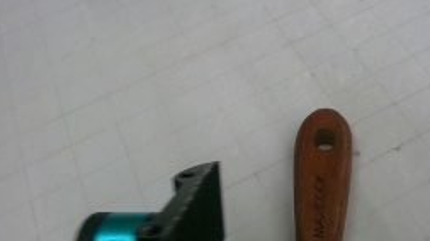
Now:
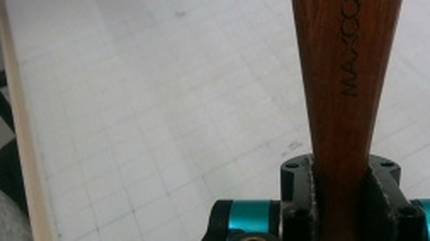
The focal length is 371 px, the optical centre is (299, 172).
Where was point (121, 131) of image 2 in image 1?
[86, 119]
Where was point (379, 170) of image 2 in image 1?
on the gripper
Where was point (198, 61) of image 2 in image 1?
[200, 14]
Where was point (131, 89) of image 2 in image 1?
[104, 53]
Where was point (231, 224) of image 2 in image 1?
on the gripper
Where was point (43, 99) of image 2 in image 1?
out of view
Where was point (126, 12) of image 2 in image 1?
out of view
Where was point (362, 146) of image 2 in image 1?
on the gripper
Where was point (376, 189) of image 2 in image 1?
on the gripper
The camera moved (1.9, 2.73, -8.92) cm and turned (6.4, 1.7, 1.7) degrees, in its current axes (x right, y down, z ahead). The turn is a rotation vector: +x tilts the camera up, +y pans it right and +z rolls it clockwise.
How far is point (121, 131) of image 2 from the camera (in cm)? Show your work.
Match in image 1: (86, 119)
Lens distortion: small
Without the rotation = (86, 119) rotated by (-6.4, -1.7, -1.7) degrees = (72, 167)
Disparity in x = 72 − 121 = -49 px
Pixels from centre = 72 − 299 = -227 px
Depth = (focal length × move right − pixels from centre × move ahead) ÷ disparity = (371 × 1.9 − (-227) × (-8.92)) ÷ (-49) = (704.9 − 2024.84) ÷ (-49) = -1319.94 ÷ (-49) = 26.9 cm
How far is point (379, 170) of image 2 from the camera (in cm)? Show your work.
Match in image 1: it moves with the camera, so can't triangulate
Depth by eye ≈ 9.3 cm
